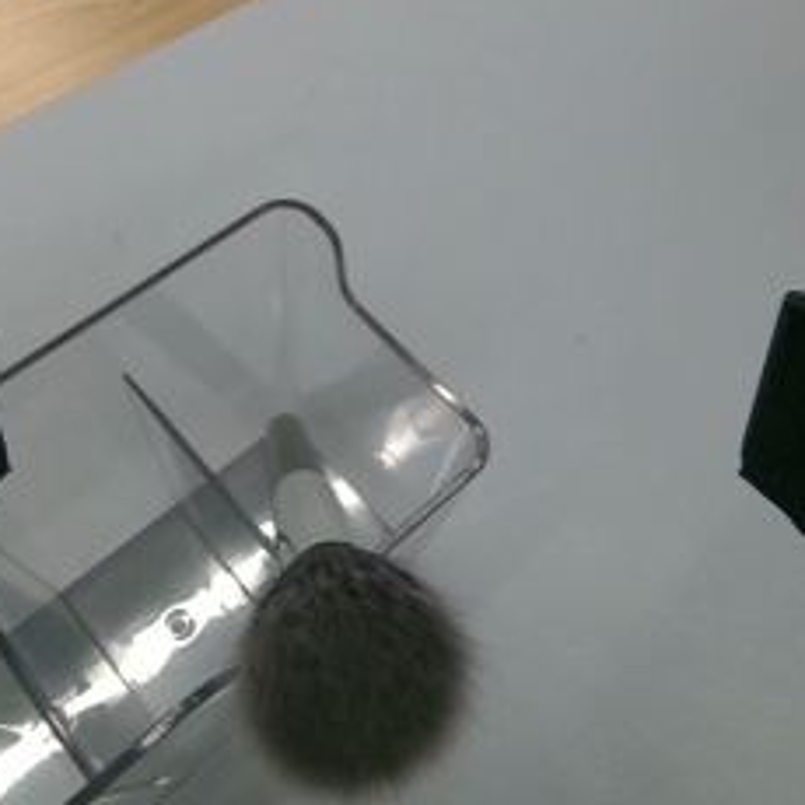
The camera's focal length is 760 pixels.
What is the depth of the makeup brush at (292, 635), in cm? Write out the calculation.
Physical size ~ 2.0 cm
Opposite edges: (240, 677), (388, 559)
Size in pixels = sqrt((388 - 240)**2 + (677 - 559)**2) = 189 px
Distance = focal length * physical size / size in pixels = 760 * 2.0 / 189 = 8.0 cm
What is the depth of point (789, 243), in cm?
27.0
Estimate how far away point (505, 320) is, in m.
0.25
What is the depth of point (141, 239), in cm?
26.3
